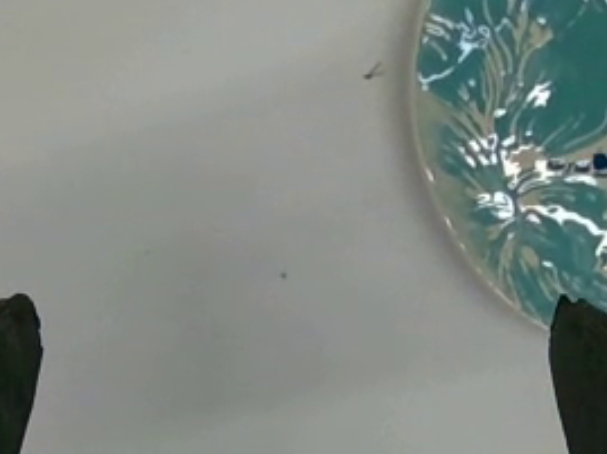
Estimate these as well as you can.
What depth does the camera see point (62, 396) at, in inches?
About 17.6 in from the camera.

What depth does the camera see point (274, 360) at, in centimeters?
I'd say 40.8 cm.

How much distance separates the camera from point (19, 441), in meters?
I'd estimate 0.142 m.

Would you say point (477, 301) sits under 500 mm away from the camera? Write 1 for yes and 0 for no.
1

